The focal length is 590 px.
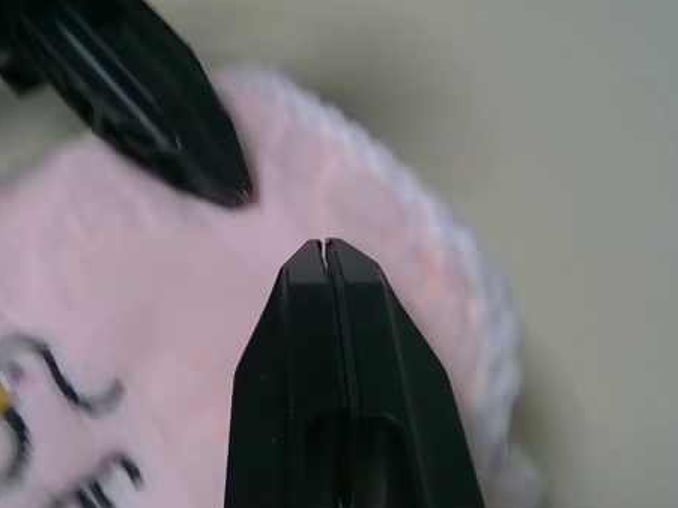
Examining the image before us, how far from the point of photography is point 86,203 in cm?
17.3

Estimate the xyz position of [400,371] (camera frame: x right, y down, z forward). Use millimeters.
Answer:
(9, 18, 92)

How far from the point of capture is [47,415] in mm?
147

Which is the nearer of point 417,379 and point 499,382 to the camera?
point 417,379

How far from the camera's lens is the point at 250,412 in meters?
0.085

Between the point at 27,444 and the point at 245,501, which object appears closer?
the point at 245,501

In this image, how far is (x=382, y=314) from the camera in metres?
0.102

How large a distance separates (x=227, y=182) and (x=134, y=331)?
0.048 m

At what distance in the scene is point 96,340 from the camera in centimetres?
15.5

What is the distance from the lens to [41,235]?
0.170 meters

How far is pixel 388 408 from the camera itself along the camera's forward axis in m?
0.086

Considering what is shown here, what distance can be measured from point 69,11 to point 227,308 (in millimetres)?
107

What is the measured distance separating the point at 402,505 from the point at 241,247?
3.71 inches

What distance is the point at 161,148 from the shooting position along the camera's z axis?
0.562 feet

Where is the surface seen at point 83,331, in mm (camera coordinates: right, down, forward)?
(-70, 21, 156)

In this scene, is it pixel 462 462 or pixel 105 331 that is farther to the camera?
pixel 105 331

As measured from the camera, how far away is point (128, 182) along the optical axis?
174 millimetres

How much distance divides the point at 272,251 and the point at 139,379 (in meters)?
0.048

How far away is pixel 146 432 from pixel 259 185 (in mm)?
71

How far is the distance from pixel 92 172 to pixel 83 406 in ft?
0.238

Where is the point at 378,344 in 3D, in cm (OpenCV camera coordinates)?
(0.6, 1.4, 9.6)
